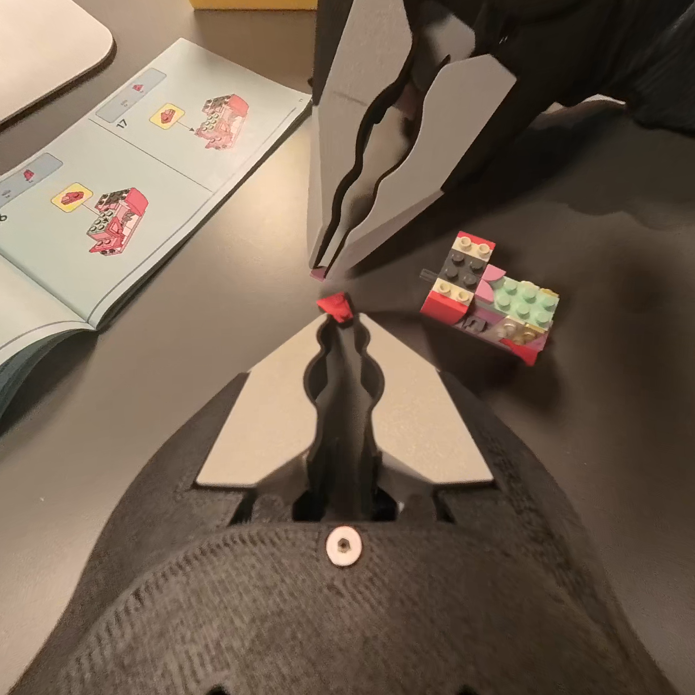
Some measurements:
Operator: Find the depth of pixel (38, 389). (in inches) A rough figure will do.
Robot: 6
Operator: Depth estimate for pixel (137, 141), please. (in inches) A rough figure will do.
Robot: 8
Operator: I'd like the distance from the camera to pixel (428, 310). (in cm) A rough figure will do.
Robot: 13
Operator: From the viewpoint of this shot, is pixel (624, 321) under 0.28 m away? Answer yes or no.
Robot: yes
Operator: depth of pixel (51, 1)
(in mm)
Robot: 231
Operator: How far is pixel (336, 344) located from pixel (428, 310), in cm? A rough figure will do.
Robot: 5
